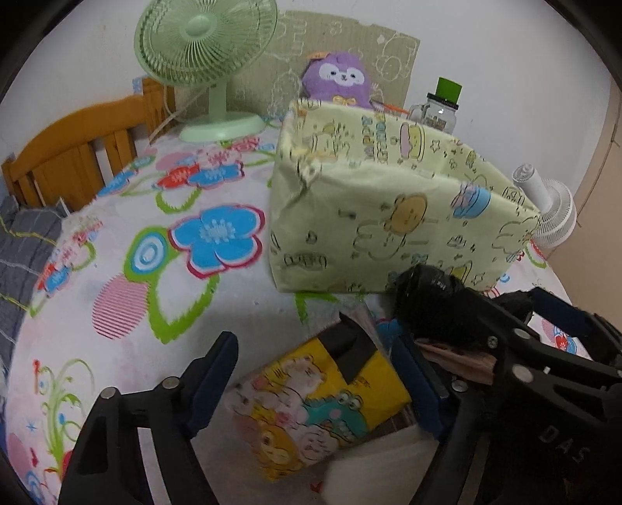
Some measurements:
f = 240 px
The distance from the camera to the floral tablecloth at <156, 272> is 0.159 m.
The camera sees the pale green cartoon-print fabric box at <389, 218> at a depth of 0.109 m.
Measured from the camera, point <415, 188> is 0.097 m away.
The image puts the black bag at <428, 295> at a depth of 0.125 m.
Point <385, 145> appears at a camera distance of 0.218 m.
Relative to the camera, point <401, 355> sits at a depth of 0.093 m.
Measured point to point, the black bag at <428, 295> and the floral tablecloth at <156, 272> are 0.193 m apart.
